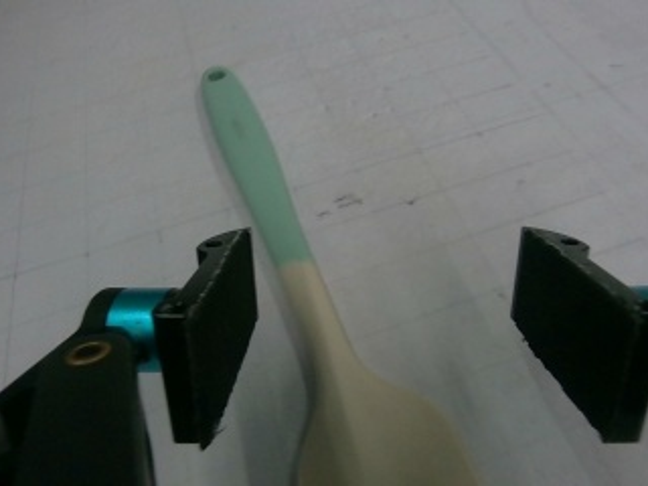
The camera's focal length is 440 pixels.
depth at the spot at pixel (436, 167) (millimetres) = 153
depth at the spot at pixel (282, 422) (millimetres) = 113
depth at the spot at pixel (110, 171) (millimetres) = 171
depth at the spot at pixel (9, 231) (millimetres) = 160
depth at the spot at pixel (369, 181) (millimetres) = 153
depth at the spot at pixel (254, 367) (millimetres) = 122
